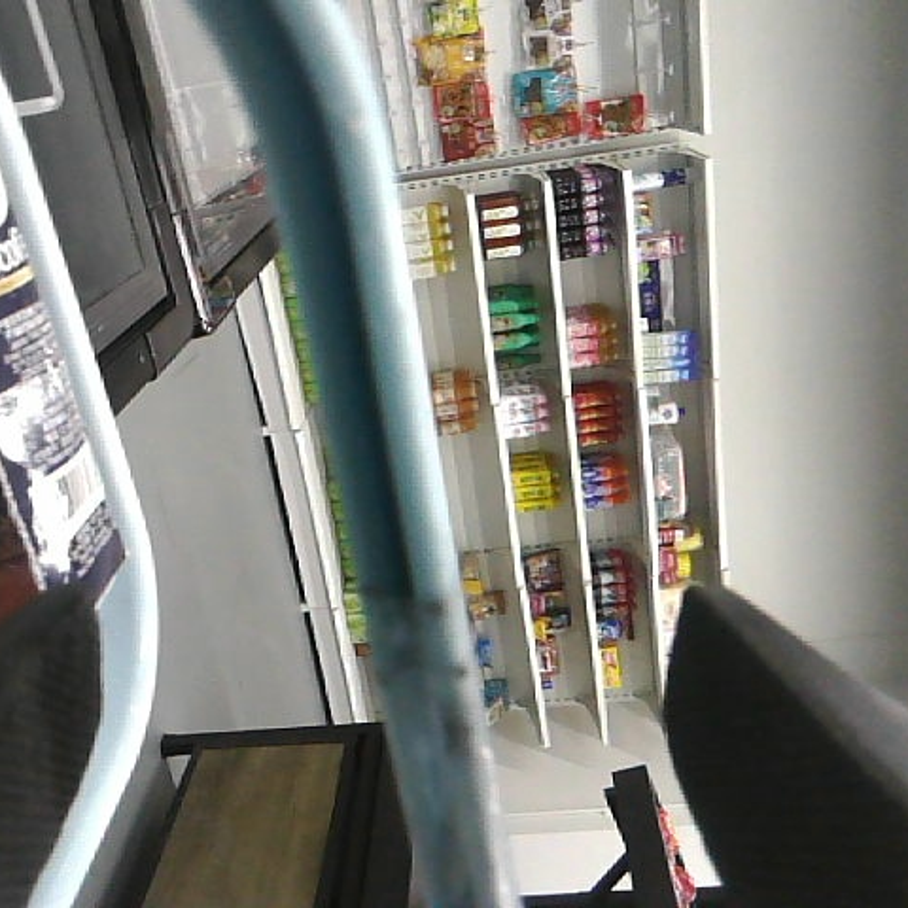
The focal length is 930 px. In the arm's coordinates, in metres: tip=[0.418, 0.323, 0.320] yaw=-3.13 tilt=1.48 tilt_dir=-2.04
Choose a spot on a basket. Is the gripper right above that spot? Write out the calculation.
Basket: at (139, 610)
Spot straight below the gripper: left of the image
Gap right in the image ≈ 0.122 m
Gap up in the image ≈ 0.080 m
Image right, in the arm's axes = (cos(yaw), sin(yaw)) = (cos(-3.13), sin(-3.13)) = (-1.000, -0.012)
Image up, in the arm's axes = (-sin(yaw), cos(yaw)) = (0.012, -1.000)
Move = gap right × image right + gap up × image up = 0.122 × (-1.000, -0.012) + 0.080 × (0.012, -1.000) = (-0.121, -0.081) m
Target = tip + move = (0.418, 0.323) + (-0.121, -0.081) = (0.297, 0.242) m
Length of the move = √((-0.121)² + (-0.081)²) = 0.146 m
Lined up (within 0.02 m)? 0.146 ≥ 0.02, so no
